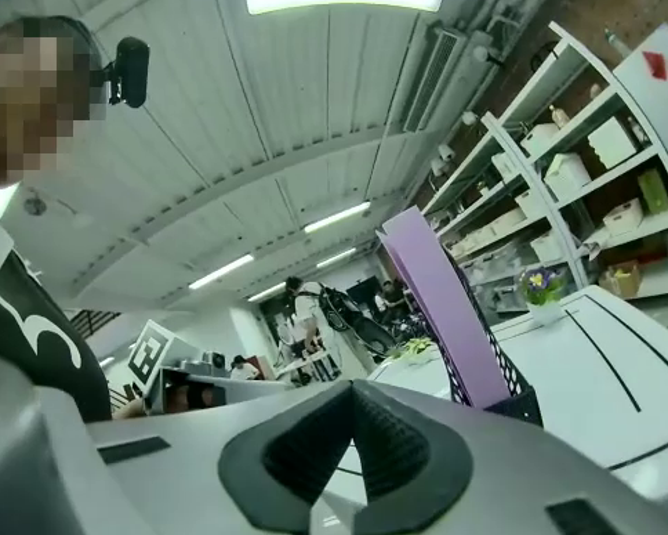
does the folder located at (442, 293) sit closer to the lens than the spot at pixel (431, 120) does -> Yes
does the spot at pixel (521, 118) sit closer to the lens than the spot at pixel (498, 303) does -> Yes
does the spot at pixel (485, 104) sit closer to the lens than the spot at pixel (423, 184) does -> Yes
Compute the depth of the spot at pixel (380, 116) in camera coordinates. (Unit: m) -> 2.26
